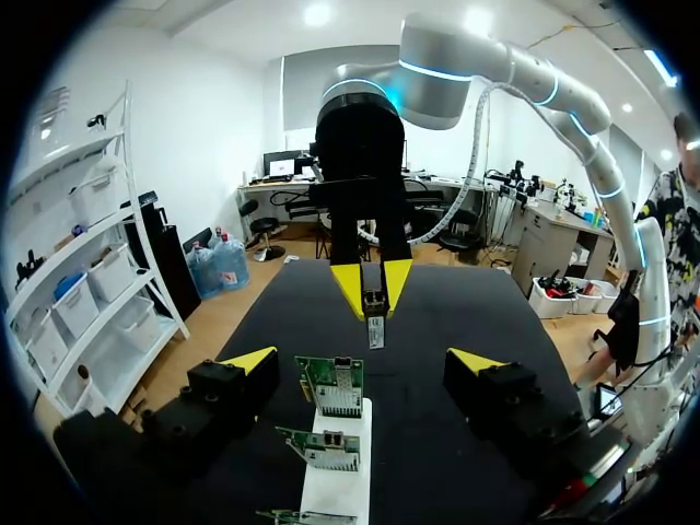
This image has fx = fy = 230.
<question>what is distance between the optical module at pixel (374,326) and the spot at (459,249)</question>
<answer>1823mm or so.</answer>
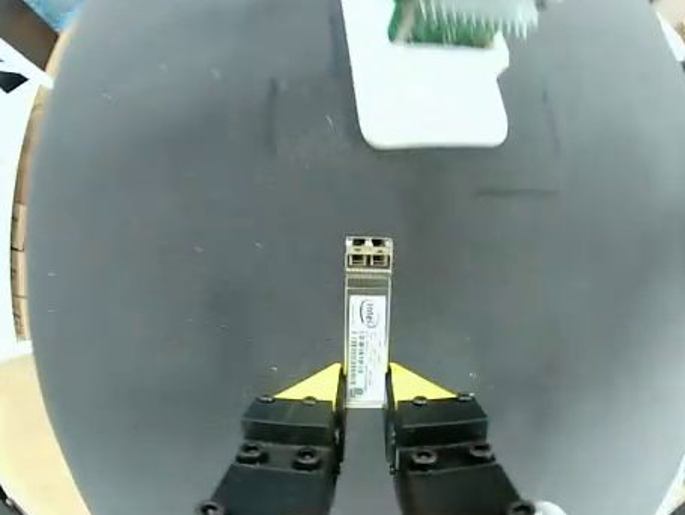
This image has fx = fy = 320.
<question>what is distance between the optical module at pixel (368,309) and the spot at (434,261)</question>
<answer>62mm or so.</answer>
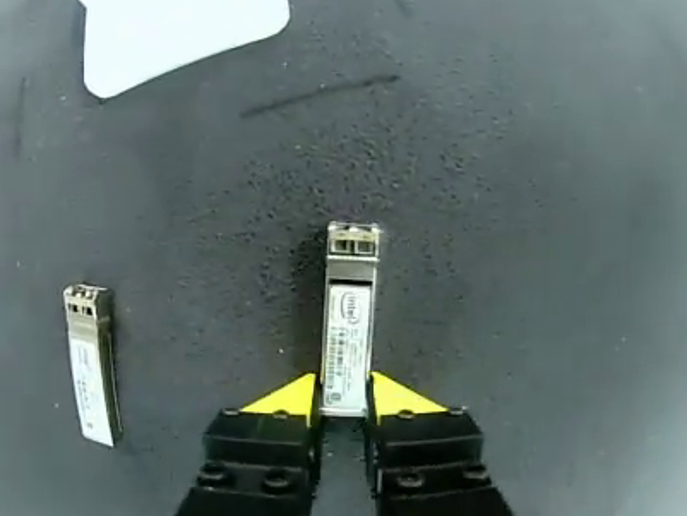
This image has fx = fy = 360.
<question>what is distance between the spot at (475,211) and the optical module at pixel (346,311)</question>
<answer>52mm or so.</answer>
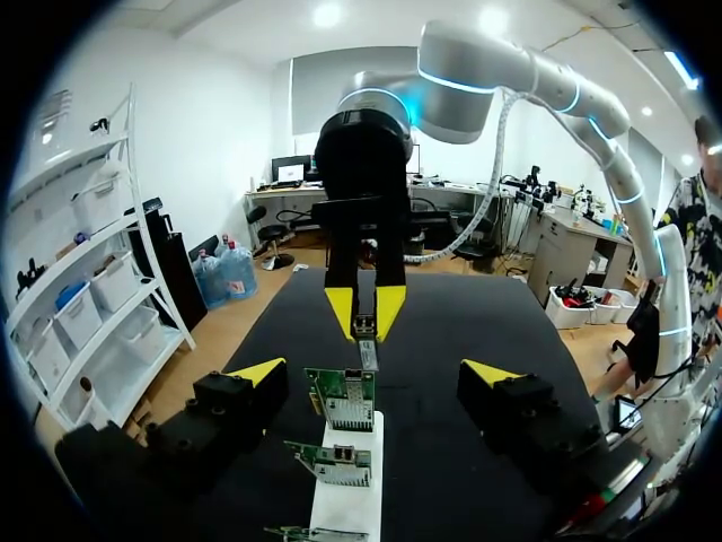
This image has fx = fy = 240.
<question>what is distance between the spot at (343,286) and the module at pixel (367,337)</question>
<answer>39mm or so.</answer>
